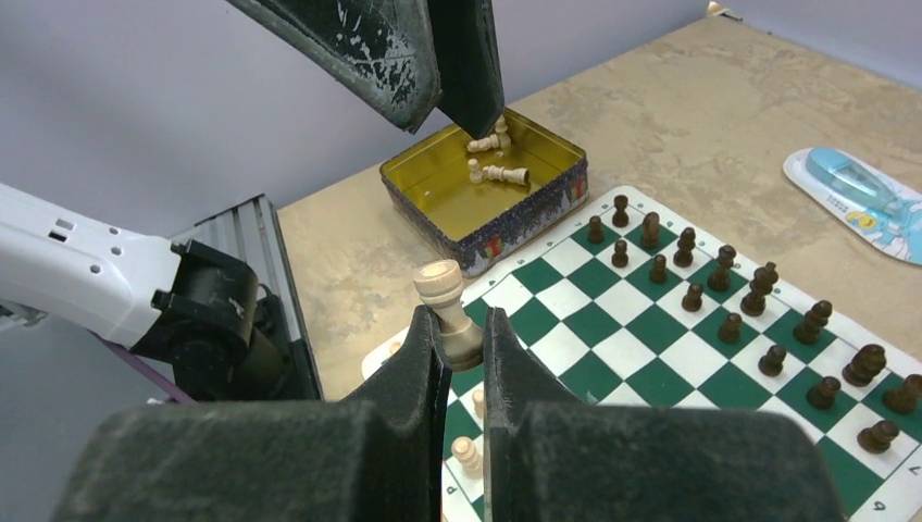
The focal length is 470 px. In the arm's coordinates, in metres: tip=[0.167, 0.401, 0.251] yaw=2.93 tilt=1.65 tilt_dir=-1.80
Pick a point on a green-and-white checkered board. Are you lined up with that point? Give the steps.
Green-and-white checkered board: at (632, 350)
Where the gripper would land, going straight down: (464, 316)
Error right in the picture: about 0.086 m
Error up in the picture: about 0.122 m (measured parallel to the ground, though from here the point appears below the landing spot)
Picture right, in the arm's axes = (cos(yaw), sin(yaw)) = (cos(2.93), sin(2.93)) = (-0.978, 0.210)
Picture up, in the arm's axes = (-sin(yaw), cos(yaw)) = (-0.210, -0.978)
Move = error right * picture right + error up * picture up = 0.086 * (-0.978, 0.210) + 0.122 * (-0.210, -0.978) = (-0.110, -0.101) m
Goal = tip + move = (0.167, 0.401) + (-0.110, -0.101) = (0.057, 0.300) m
Distance to move = sqrt((-0.110)^2 + (-0.101)^2) = 0.149 m
Lined up (within 0.02 m)? 0.149 >= 0.02, so no
